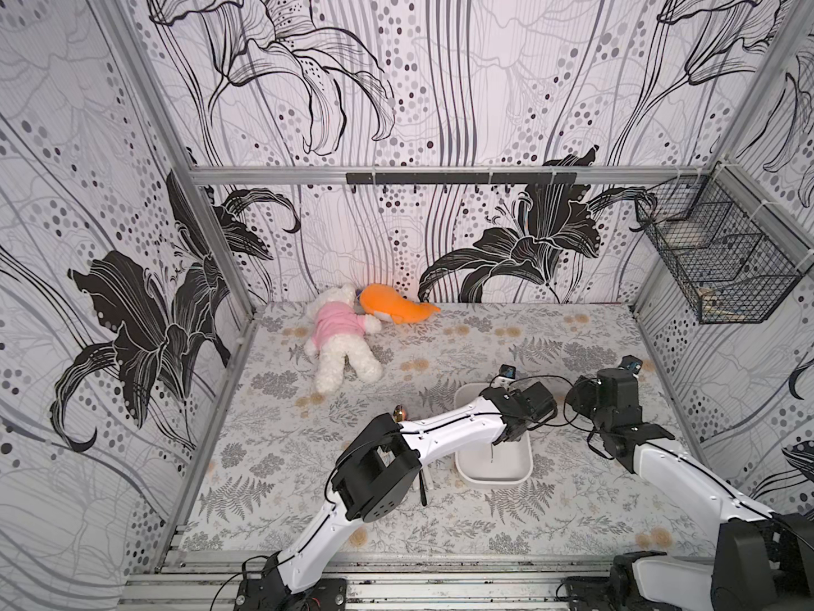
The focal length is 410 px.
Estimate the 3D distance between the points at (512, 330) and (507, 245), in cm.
24.0
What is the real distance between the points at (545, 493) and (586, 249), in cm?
66.3
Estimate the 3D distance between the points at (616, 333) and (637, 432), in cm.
60.0
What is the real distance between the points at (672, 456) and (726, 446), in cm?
50.0
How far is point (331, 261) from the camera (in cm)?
115.4
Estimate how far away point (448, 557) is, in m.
0.826
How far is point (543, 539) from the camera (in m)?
0.829
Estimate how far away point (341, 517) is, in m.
0.571
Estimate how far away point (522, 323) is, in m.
1.200
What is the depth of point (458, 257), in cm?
114.7
